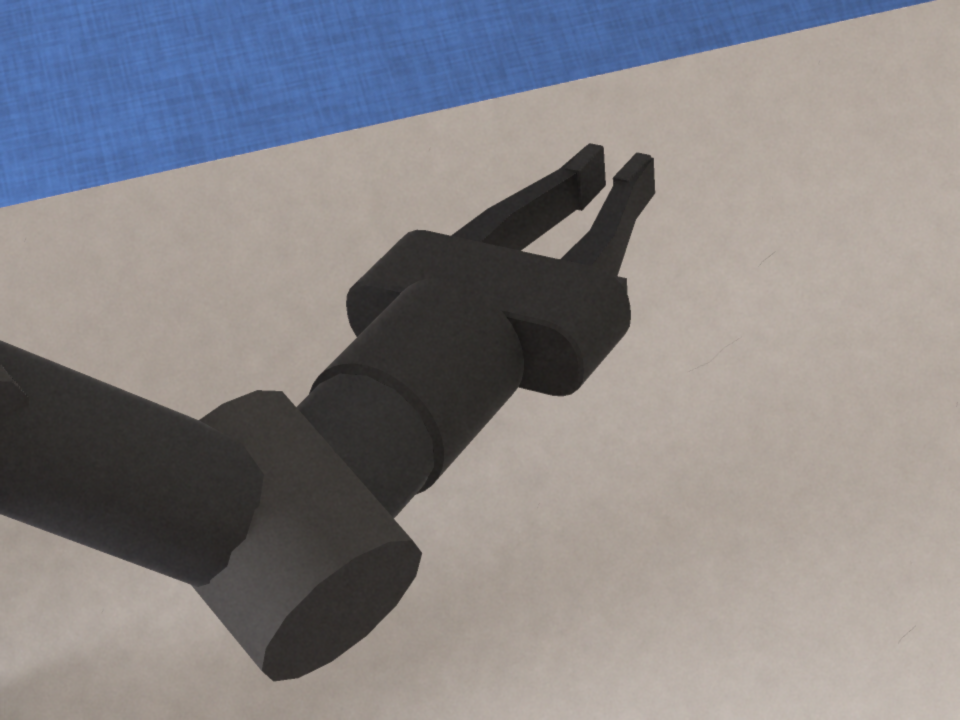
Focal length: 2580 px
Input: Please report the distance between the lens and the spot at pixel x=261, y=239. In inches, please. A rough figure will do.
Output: Approximately 53 inches.
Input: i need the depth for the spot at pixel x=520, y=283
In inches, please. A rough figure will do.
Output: Approximately 42 inches.
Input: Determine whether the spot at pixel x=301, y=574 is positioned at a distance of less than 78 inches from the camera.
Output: Yes.
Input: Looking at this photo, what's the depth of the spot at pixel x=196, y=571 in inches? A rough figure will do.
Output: Approximately 37 inches.
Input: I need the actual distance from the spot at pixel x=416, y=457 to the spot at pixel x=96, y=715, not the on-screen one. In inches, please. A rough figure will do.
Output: Approximately 12 inches.
